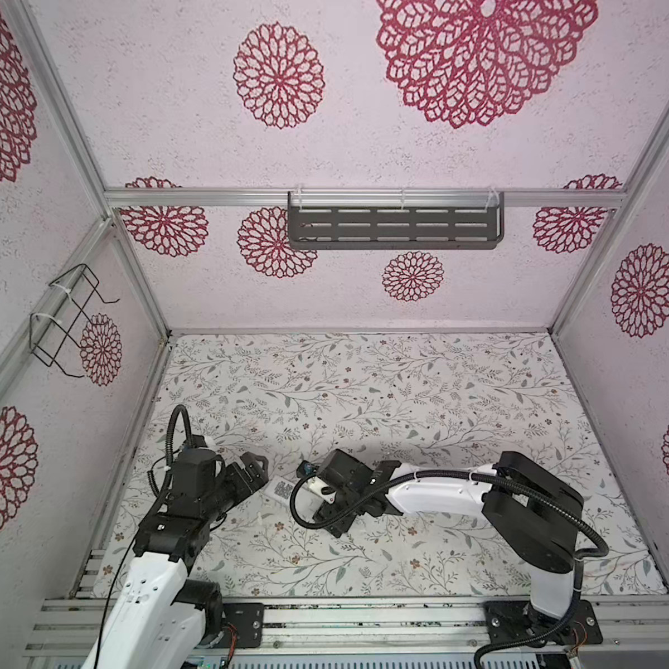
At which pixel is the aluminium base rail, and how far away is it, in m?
(376, 626), 0.764 m
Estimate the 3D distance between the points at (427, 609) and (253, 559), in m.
0.352
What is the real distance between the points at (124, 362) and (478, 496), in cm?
93.7
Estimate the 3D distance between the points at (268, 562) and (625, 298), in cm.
101.2
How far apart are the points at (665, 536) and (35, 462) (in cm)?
125.8
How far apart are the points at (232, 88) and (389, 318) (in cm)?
69.9
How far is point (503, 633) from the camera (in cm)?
74.1
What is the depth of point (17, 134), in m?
0.714
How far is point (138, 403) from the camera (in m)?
1.133
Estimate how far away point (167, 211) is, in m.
0.984
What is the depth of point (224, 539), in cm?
85.5
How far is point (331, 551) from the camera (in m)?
0.842
